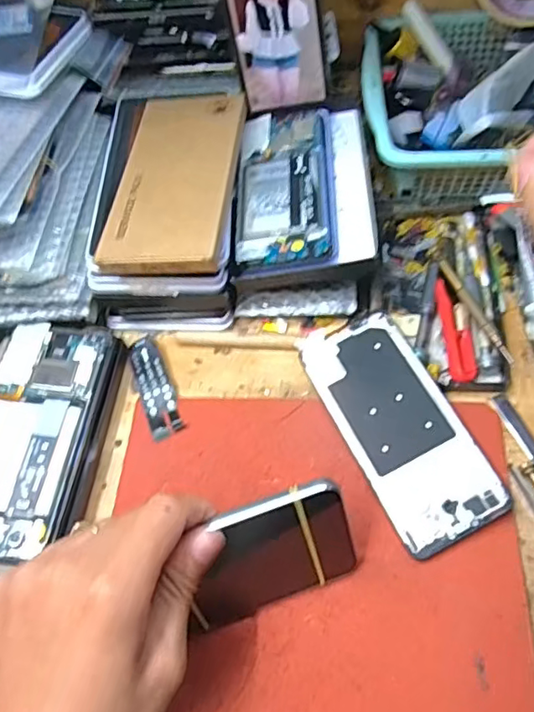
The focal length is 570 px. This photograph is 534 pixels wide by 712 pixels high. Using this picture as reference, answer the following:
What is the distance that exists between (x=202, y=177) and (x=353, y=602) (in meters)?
0.295

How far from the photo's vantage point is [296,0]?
0.415 metres

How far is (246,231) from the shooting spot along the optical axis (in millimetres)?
414

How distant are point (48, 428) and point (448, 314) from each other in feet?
0.950

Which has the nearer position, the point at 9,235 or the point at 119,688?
the point at 119,688

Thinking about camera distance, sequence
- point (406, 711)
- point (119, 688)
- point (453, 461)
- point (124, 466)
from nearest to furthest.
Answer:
point (119, 688), point (406, 711), point (453, 461), point (124, 466)

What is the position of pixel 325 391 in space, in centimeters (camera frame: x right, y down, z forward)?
(4.1, 2.4, 40.0)

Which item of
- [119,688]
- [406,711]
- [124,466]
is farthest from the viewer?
[124,466]

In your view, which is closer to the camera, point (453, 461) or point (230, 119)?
point (453, 461)

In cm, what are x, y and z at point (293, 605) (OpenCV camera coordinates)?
(1.6, 14.6, 34.7)

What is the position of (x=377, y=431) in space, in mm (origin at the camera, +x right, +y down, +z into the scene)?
(73, 50, 380)

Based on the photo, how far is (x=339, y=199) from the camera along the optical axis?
0.432 metres

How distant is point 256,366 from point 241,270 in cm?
7.5

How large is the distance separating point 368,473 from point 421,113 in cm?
32.0

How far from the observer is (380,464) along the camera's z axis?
1.217ft

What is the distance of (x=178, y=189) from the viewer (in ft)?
1.324

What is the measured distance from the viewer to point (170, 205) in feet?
1.302

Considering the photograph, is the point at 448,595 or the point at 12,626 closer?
the point at 12,626

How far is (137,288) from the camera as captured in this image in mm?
417

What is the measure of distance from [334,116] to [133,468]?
0.321 metres

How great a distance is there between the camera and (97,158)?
456 mm

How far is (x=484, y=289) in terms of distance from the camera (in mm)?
429

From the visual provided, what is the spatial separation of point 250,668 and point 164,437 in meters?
0.154
